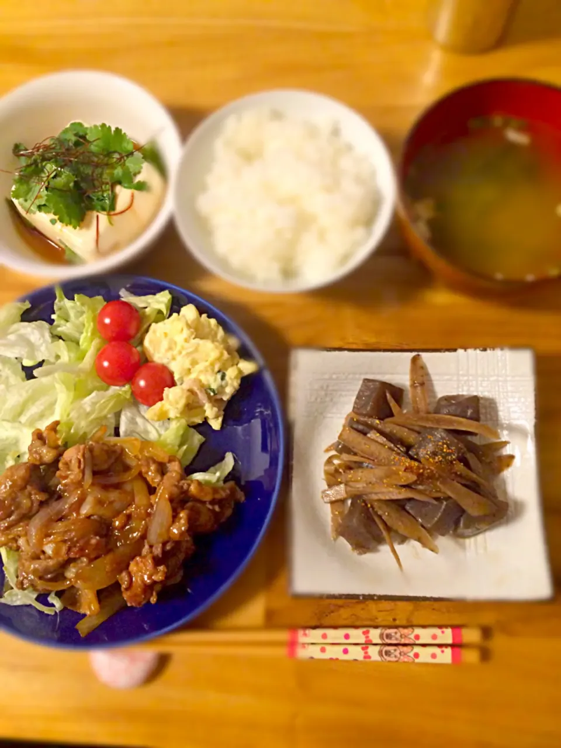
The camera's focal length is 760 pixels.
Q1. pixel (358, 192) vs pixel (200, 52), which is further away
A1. pixel (200, 52)

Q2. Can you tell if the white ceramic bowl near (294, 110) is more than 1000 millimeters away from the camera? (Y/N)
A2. N

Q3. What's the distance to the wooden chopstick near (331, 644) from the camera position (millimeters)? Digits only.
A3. 417

